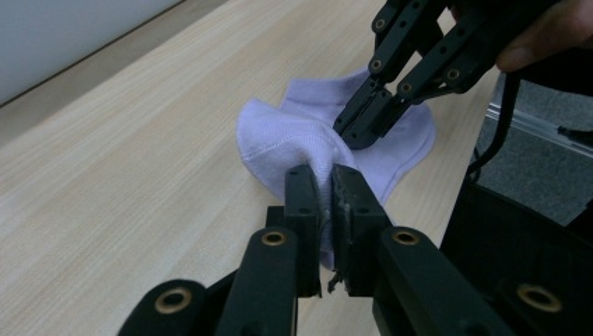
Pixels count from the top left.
- I'd like the distance from the camera to the point at (183, 149).
- ~7.3 inches
- Please identify which of the point at (581, 158) and the point at (334, 79) is nearest the camera.
- the point at (334, 79)
- Is the point at (453, 196) more distant from the camera than 5 inches? (yes/no)
- yes
- Camera-to-point at (52, 84) range?
- ~8.2 inches
